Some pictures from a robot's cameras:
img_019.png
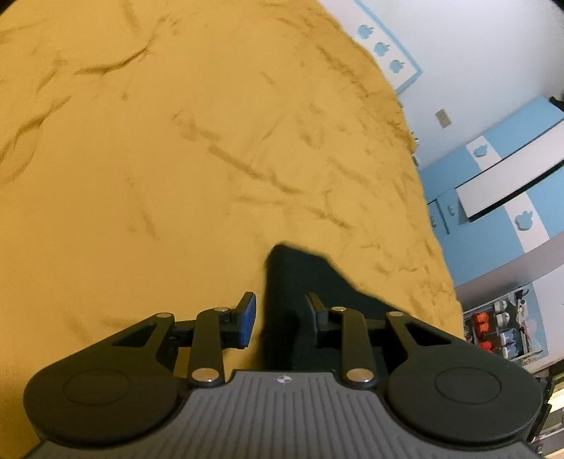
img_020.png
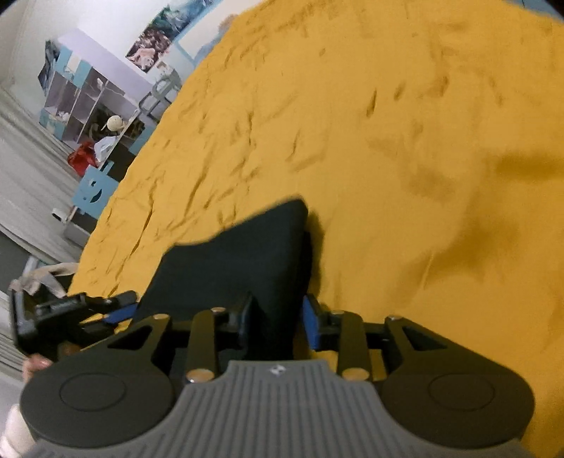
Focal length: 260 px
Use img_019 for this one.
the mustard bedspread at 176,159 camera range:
21.3 centimetres.
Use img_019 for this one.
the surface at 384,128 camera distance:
104.7 centimetres.
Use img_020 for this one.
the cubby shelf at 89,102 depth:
181.4 centimetres.
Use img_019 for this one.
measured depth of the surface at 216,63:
34.8 centimetres.
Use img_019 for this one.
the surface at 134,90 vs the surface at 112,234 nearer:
The surface at 112,234.
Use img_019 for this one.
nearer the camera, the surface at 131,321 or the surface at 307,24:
The surface at 131,321.
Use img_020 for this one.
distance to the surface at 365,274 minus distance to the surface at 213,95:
-78.5 centimetres.
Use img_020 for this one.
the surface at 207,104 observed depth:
90.0 centimetres.
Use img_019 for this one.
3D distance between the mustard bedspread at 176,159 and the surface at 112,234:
10.5 centimetres.
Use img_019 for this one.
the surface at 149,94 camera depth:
22.9 centimetres.
